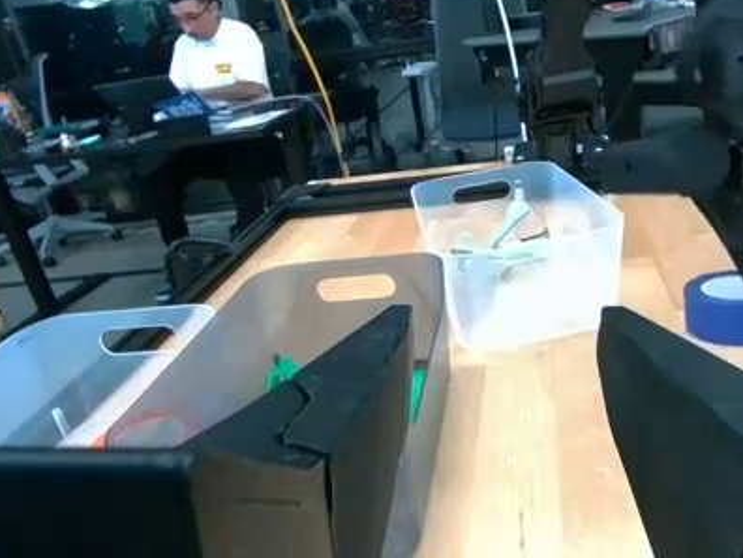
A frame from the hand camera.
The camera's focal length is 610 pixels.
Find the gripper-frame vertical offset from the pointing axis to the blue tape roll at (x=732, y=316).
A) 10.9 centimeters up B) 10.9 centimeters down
B
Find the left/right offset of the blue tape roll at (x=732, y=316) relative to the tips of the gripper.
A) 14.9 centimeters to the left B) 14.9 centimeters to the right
B
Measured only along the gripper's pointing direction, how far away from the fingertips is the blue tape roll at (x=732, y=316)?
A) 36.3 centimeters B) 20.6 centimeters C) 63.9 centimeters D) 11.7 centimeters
B
